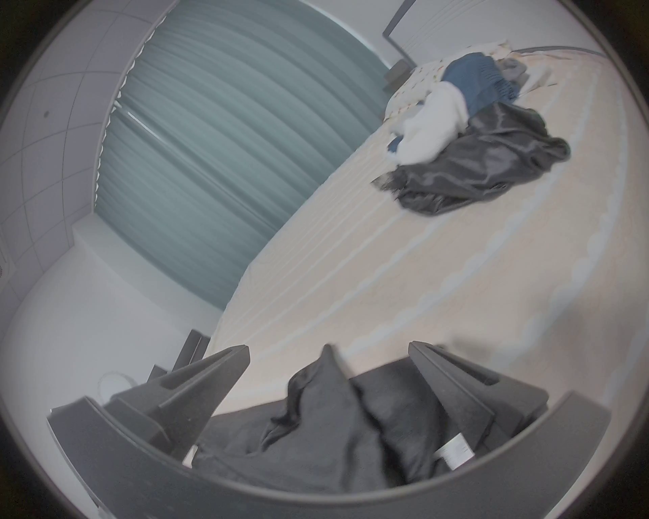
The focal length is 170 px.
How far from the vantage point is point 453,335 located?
116mm

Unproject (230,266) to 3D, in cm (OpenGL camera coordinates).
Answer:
(-109.5, -7.6, -190.3)

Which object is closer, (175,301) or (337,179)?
(337,179)

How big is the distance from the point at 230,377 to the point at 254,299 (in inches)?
25.26

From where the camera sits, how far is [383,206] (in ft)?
1.063

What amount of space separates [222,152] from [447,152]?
170.6cm

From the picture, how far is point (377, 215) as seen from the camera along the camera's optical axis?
0.320 metres

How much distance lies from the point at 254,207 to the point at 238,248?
509mm

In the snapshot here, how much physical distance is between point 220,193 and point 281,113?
89.3 cm

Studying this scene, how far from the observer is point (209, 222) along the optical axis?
1601 millimetres

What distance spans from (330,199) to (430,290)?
23.61 inches

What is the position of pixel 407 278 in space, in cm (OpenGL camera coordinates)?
(9.5, -2.0, -18.6)

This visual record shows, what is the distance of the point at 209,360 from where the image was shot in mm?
63

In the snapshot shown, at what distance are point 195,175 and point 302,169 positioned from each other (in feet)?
3.378

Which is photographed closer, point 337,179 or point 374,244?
point 374,244

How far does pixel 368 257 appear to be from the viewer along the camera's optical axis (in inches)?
10.48

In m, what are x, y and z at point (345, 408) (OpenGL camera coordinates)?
(0.020, -0.139, -0.135)

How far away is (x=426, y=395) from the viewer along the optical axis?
96mm

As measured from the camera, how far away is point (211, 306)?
2.243 meters

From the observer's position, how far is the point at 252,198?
1.506 meters

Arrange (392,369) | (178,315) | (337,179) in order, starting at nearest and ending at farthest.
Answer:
(392,369) < (337,179) < (178,315)

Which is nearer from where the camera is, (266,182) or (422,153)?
(422,153)

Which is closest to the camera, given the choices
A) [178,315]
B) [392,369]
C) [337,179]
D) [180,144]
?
[392,369]
